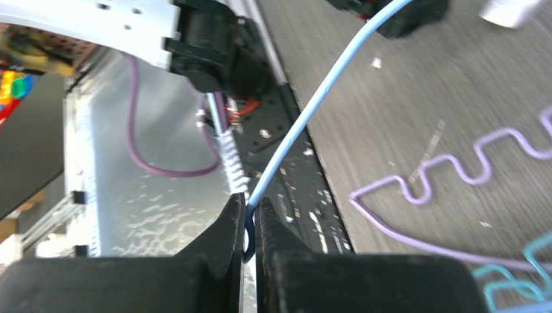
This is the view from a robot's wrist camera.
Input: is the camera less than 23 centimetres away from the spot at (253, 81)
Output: No
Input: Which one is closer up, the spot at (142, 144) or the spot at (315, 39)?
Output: The spot at (315, 39)
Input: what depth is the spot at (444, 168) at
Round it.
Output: Roughly 30 centimetres
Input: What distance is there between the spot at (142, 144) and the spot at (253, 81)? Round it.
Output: Roughly 29 centimetres
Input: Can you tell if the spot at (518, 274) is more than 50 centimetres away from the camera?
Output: No
